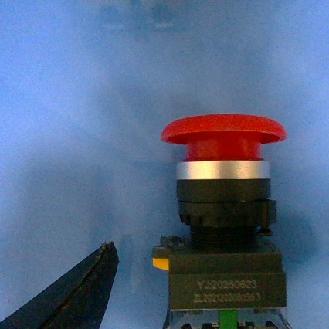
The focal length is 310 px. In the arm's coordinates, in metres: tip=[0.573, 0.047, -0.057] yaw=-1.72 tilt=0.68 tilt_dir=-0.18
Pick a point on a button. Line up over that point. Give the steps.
Button: at (223, 223)
Where the gripper would land: (235, 246)
Offset right in the image: about -0.006 m
Offset up in the image: about 0.007 m
Image right, in the arm's axes = (cos(yaw), sin(yaw)) = (cos(-1.72), sin(-1.72)) = (-0.149, -0.989)
Image up, in the arm's axes = (-sin(yaw), cos(yaw)) = (0.989, -0.149)
Move = offset right * image right + offset up * image up = -0.006 * (-0.149, -0.989) + 0.007 * (0.989, -0.149) = (0.008, 0.005) m
Goal = tip + move = (0.573, 0.047) + (0.008, 0.005) = (0.581, 0.052) m
Length of the move = sqrt(0.008^2 + 0.005^2) = 0.009 m
Lined up before the move (within 0.02 m)? 0.009 < 0.02, so yes
